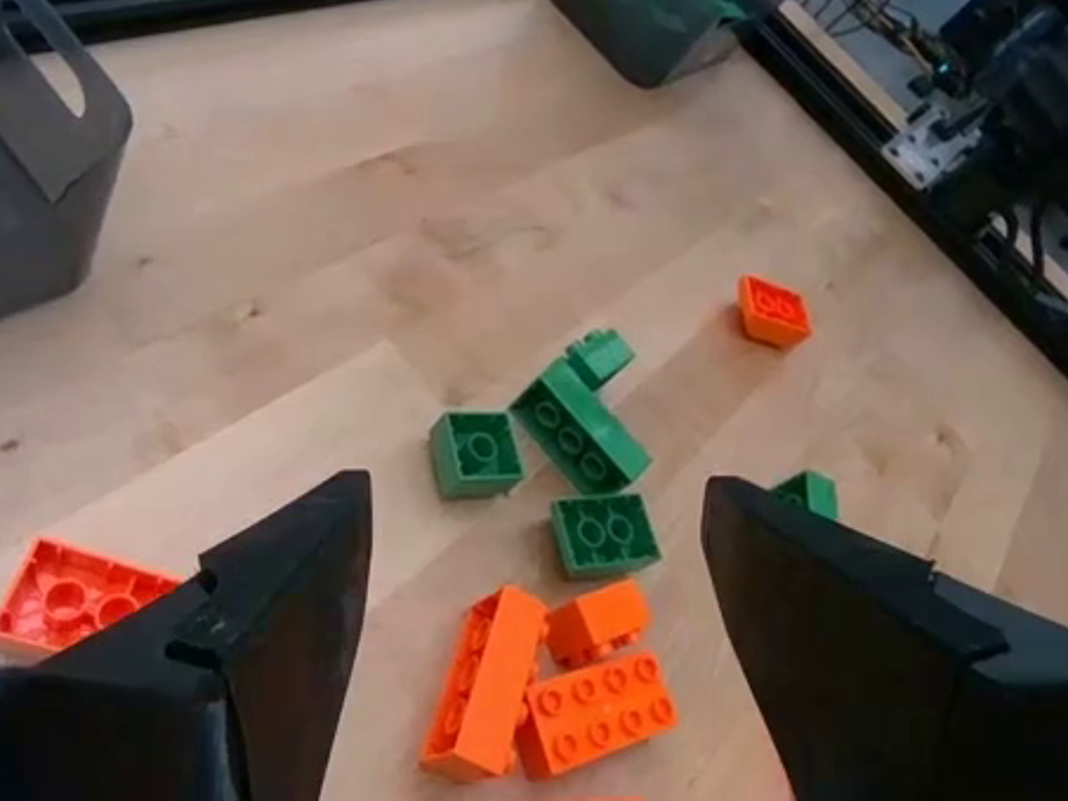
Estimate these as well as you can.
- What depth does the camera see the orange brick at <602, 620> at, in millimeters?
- Roughly 302 millimeters from the viewpoint.
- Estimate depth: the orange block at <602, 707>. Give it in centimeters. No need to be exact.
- Somewhere near 30 centimeters.
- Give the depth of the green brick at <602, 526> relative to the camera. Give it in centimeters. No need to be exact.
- I'd say 34 centimeters.
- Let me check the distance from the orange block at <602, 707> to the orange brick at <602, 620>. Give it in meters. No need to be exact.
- Just about 0.03 meters.
